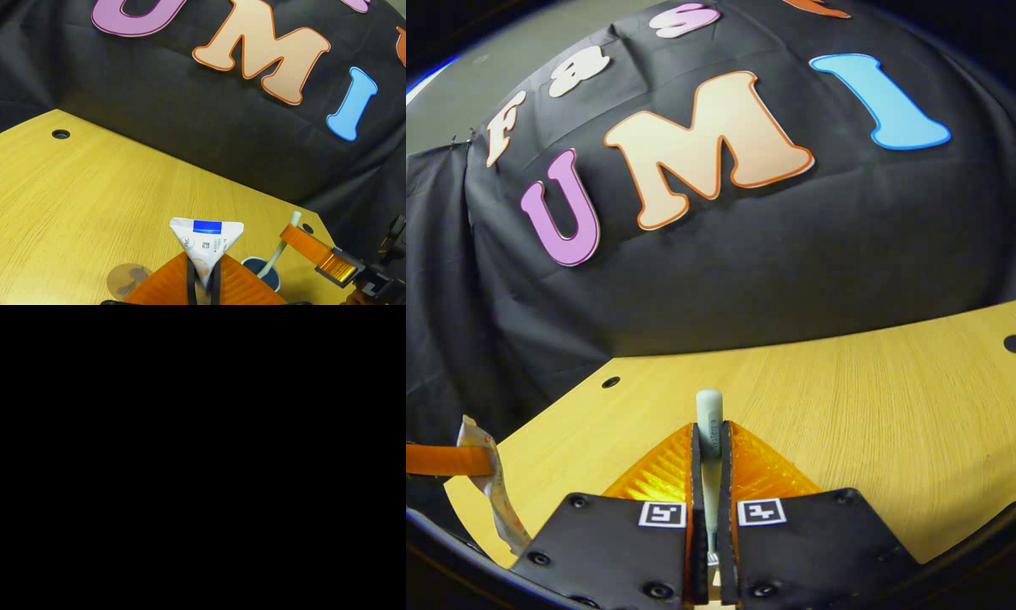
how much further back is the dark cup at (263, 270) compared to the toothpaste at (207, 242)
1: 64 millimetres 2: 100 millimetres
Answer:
2
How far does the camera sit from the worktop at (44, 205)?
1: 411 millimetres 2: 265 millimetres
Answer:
2
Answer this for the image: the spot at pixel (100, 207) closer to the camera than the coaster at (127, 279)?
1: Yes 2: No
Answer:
2
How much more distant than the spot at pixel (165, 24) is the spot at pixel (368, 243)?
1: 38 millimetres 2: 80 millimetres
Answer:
2
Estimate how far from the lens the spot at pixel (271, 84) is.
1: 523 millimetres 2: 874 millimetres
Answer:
1
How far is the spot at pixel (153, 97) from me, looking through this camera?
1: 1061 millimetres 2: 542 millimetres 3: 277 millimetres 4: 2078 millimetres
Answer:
2
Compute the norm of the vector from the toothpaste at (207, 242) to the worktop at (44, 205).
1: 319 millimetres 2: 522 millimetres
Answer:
1
